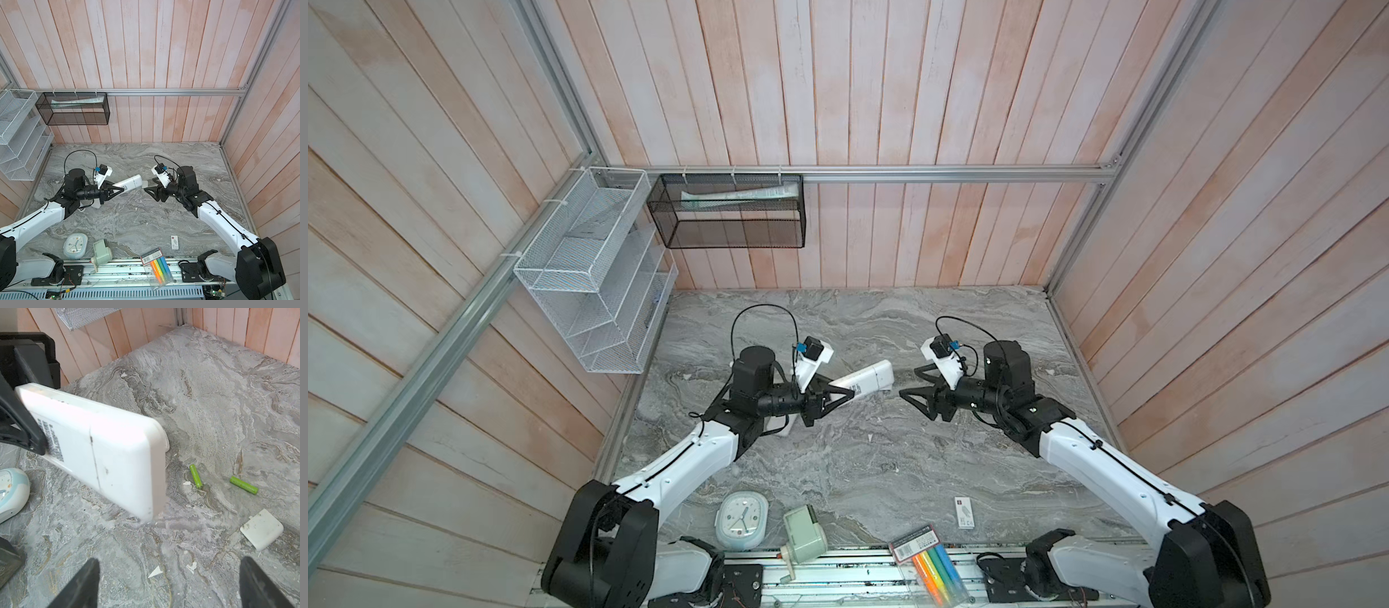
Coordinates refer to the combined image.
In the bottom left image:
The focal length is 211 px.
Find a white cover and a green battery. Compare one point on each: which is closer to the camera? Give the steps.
White cover: pixel (262, 528), depth ≈ 28.3 cm
Green battery: pixel (196, 475), depth ≈ 34.8 cm
Compare the depths: 28.3 < 34.8
Closer: white cover
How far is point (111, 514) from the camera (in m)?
0.341
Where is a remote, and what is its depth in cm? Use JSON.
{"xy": [103, 446], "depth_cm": 10.8}
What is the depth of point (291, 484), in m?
0.321
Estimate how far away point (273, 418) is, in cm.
40.8
